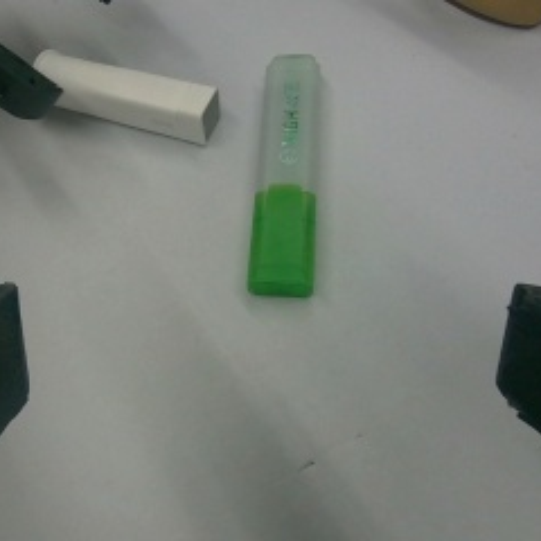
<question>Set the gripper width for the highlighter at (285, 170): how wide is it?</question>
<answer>about 0.9 in</answer>
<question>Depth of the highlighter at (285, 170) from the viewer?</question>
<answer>about 7.6 in</answer>
